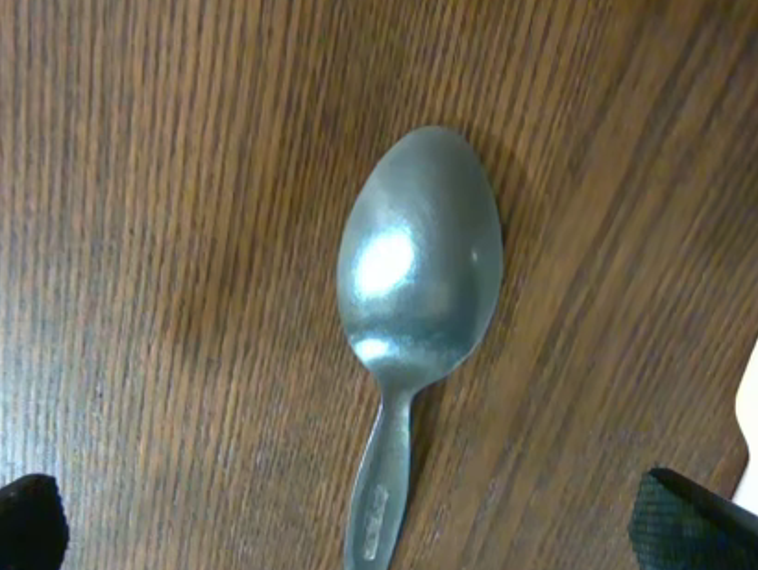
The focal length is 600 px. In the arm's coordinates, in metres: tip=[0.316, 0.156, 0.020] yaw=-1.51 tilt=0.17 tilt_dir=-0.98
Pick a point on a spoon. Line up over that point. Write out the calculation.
Spoon: pixel (422, 243)
Going straight down, the gripper lands at: (327, 400)
Gap right in the picture: about 0.014 m
Gap up in the picture: about 0.038 m
Picture right, in the arm's axes = (cos(yaw), sin(yaw)) = (cos(-1.51), sin(-1.51)) = (0.061, -0.998)
Picture up, in the arm's axes = (-sin(yaw), cos(yaw)) = (0.998, 0.061)
Move = gap right * picture right + gap up * picture up = 0.014 * (0.061, -0.998) + 0.038 * (0.998, 0.061) = (0.039, -0.012) m
New position = tip + move = (0.316, 0.156) + (0.039, -0.012) = (0.355, 0.144) m
Length of the move = sqrt(0.039^2 + (-0.012)^2) = 0.041 m
Already lined up (within 0.02 m)? 0.041 >= 0.02, so no
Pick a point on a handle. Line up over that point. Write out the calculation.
Handle: pixel (381, 482)
Going straight down, the gripper lands at: (327, 400)
Gap right in the picture: about 0.010 m
Gap up in the picture: about -0.015 m
Picture right, in the arm's axes = (cos(yaw), sin(yaw)) = (cos(-1.51), sin(-1.51)) = (0.061, -0.998)
Picture up, in the arm's axes = (-sin(yaw), cos(yaw)) = (0.998, 0.061)
Move = gap right * picture right + gap up * picture up = 0.010 * (0.061, -0.998) + (-0.015) * (0.998, 0.061) = (-0.014, -0.011) m
New position = tip + move = (0.316, 0.156) + (-0.014, -0.011) = (0.302, 0.145) m
Length of the move = sqrt((-0.014)^2 + (-0.011)^2) = 0.018 m
Already lined up (within 0.02 m)? 0.018 < 0.02, so yes
